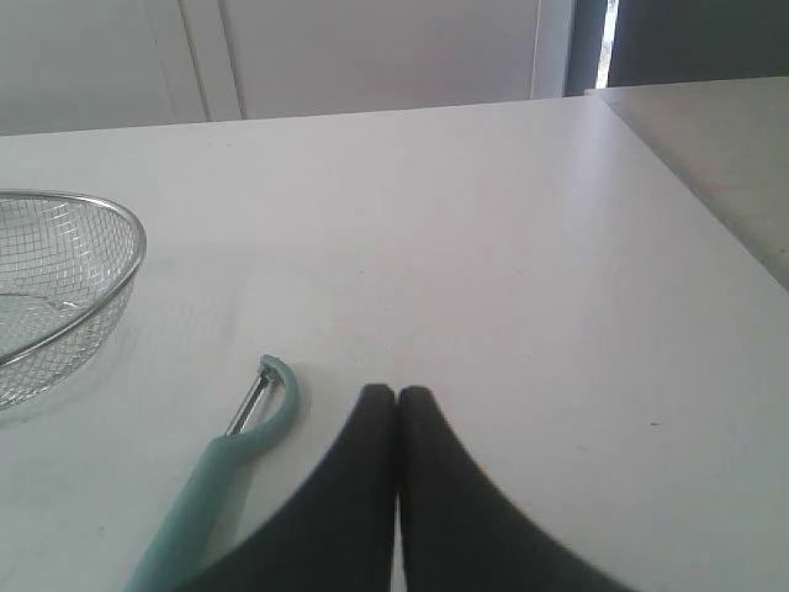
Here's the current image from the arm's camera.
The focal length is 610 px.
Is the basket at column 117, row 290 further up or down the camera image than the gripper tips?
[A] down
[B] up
[B] up
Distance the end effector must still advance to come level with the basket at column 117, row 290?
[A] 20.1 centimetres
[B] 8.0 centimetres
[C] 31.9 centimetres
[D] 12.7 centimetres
[A] 20.1 centimetres
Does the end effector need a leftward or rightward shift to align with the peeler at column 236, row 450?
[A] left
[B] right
[A] left
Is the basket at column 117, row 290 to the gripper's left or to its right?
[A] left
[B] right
[A] left
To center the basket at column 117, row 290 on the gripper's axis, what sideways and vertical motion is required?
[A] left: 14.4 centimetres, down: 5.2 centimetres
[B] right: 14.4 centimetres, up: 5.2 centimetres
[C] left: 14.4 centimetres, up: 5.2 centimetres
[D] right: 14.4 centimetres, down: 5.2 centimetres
[A] left: 14.4 centimetres, down: 5.2 centimetres
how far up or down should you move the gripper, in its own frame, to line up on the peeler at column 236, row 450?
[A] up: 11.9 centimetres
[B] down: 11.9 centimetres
[B] down: 11.9 centimetres
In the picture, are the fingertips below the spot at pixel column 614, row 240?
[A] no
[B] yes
[B] yes
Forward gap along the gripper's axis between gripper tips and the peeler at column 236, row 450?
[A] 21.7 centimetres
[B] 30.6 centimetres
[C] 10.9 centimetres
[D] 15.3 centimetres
[D] 15.3 centimetres
